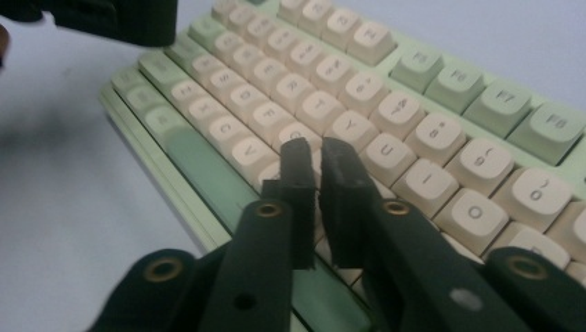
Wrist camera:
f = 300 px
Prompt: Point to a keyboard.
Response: column 415, row 139

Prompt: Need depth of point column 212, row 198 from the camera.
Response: The camera is 12.5 centimeters from point column 212, row 198.

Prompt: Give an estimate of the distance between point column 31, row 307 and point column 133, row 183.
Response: About 7.0 centimeters, straight-line.

